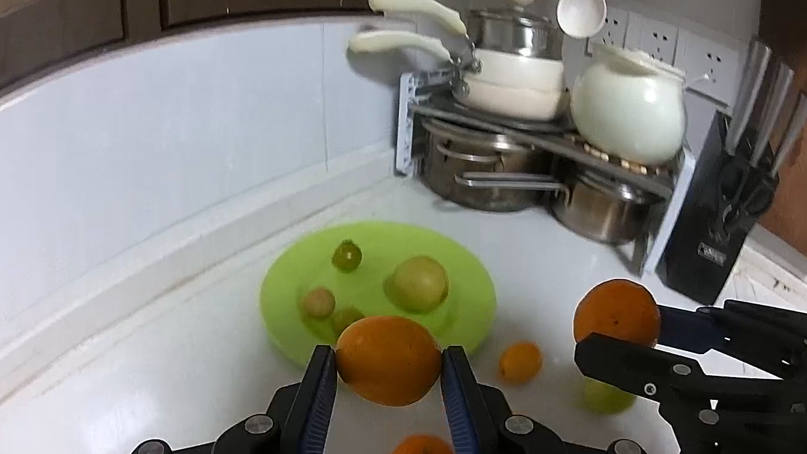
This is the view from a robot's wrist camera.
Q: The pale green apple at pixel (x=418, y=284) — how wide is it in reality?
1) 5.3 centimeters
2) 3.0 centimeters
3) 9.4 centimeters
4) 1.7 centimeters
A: 1) 5.3 centimeters
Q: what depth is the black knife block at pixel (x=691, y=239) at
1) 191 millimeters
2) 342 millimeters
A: 2) 342 millimeters
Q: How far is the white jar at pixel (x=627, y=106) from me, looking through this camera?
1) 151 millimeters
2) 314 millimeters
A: 2) 314 millimeters
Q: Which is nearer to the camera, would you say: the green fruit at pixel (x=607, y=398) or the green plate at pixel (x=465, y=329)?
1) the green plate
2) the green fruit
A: 2) the green fruit
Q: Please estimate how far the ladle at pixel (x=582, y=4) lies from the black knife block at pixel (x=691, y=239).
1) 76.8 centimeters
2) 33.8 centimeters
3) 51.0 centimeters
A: 2) 33.8 centimeters
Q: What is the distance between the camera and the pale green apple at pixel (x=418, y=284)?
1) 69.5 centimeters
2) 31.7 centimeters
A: 2) 31.7 centimeters
